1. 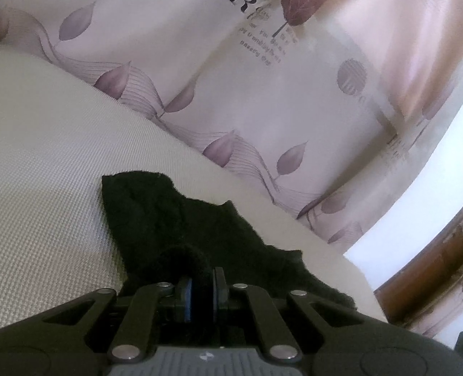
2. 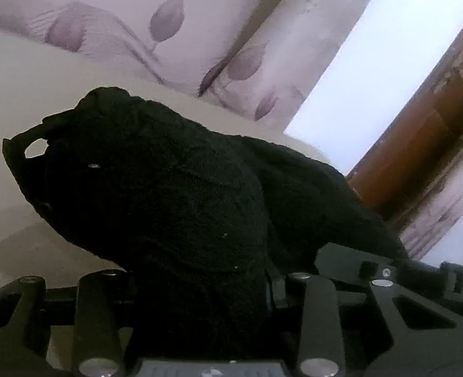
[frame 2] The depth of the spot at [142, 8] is 525 millimeters.
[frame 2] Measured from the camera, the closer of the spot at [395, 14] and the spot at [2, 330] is the spot at [2, 330].
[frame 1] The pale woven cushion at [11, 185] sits 190 millimeters from the camera.
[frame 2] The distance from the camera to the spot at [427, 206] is 1364 millimeters.
